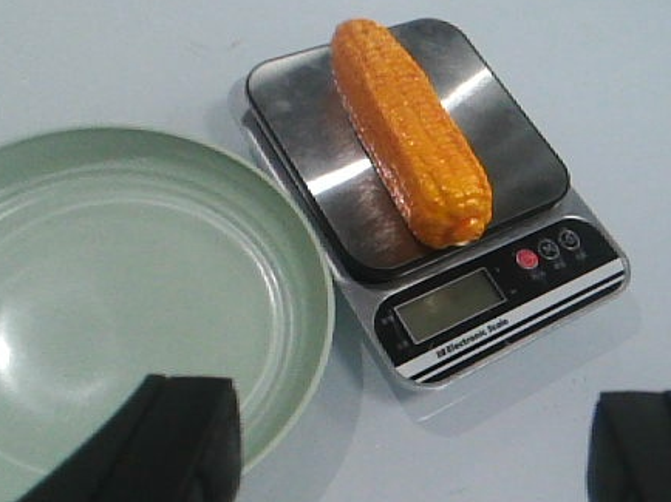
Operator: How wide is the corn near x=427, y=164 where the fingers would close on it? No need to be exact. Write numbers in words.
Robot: forty-one millimetres
